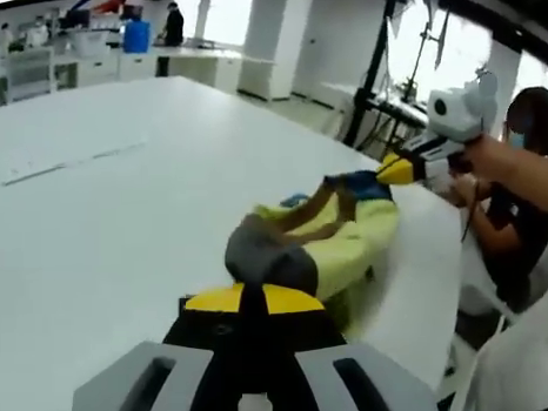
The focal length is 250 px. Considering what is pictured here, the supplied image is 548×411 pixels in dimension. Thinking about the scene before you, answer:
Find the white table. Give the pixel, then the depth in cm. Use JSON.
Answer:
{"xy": [42, 256], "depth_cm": 17.2}

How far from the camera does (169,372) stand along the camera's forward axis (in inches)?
2.30

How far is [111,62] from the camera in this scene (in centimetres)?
154.7

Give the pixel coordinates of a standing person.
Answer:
(173, 25)

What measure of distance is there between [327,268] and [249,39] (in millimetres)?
4426

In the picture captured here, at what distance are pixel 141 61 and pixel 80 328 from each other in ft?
7.812

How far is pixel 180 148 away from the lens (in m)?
0.421

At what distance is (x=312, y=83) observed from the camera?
4.310m

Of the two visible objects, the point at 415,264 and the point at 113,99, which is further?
the point at 113,99

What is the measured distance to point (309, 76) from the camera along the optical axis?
14.011 ft

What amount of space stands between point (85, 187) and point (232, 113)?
46.1 cm

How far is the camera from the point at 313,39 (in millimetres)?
3876

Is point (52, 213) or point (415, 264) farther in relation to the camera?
point (415, 264)

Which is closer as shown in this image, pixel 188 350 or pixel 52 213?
pixel 188 350

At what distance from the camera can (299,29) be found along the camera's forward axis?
11.220ft

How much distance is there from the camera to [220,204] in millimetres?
324

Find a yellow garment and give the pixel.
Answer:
[358, 244]

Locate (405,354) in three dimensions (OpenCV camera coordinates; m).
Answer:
(0.136, 0.154, 0.196)

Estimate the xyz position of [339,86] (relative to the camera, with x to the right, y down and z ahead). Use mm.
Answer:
(640, -1110, 2122)

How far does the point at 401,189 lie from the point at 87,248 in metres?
0.562
